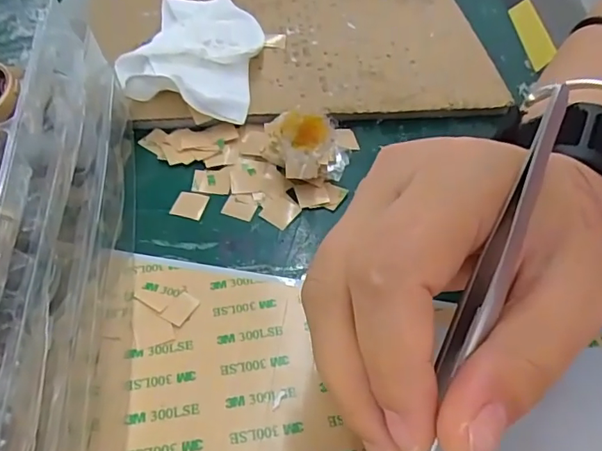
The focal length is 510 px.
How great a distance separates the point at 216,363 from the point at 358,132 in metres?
0.16

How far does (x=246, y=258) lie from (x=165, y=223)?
0.04m

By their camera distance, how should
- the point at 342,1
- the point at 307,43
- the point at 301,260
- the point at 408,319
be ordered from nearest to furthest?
the point at 408,319 → the point at 301,260 → the point at 307,43 → the point at 342,1

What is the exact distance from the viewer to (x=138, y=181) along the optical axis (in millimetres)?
254

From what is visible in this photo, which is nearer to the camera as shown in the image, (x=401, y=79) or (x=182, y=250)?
(x=182, y=250)

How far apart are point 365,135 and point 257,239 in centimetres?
9.5

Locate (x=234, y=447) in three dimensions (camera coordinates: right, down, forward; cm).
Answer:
(-2.3, 7.8, 17.6)

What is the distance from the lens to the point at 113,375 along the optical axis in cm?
19.0

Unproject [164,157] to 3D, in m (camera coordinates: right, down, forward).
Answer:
(-0.072, -0.036, 0.267)

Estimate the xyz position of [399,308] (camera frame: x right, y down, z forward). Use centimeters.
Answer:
(2.2, 1.8, 11.3)

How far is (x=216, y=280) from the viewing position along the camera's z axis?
0.721ft

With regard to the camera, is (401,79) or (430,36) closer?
(401,79)

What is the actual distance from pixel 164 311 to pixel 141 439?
51 mm

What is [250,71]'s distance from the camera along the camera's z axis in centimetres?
30.2

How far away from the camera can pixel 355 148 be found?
279mm

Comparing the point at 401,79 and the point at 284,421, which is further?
the point at 401,79

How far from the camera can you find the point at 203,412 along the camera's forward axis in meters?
0.18

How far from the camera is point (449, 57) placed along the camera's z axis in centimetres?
32.5

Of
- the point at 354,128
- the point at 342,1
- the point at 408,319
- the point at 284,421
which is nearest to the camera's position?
the point at 408,319

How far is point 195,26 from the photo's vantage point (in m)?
0.32

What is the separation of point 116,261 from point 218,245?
46 mm

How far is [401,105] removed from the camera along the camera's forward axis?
292 mm

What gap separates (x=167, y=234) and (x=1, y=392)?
118mm
